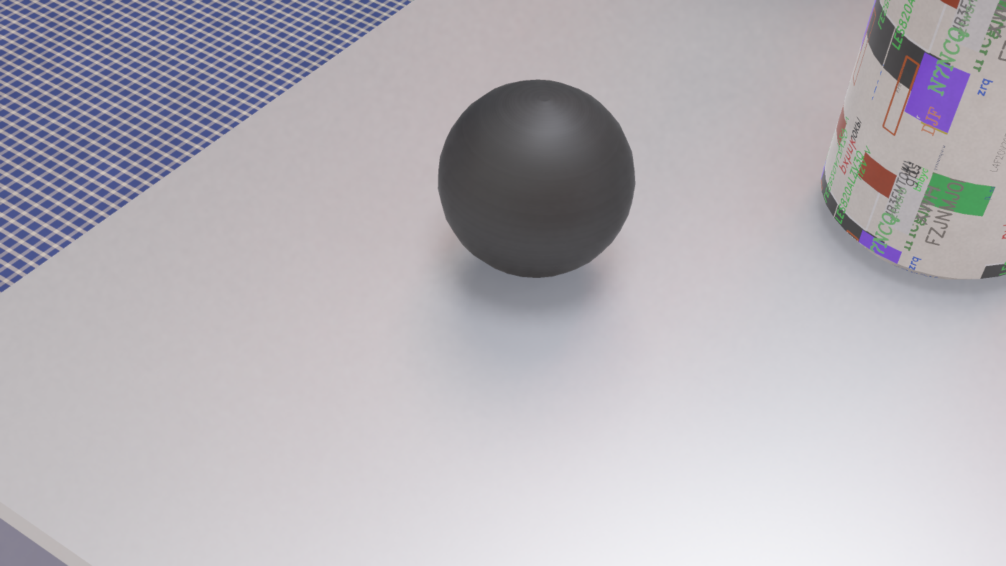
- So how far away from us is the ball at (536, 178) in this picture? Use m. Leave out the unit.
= 0.278
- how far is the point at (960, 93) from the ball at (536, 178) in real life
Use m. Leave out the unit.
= 0.097
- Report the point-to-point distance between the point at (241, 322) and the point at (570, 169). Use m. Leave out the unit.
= 0.086
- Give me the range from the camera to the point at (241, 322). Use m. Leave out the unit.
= 0.295
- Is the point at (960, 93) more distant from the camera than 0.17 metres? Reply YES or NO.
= YES
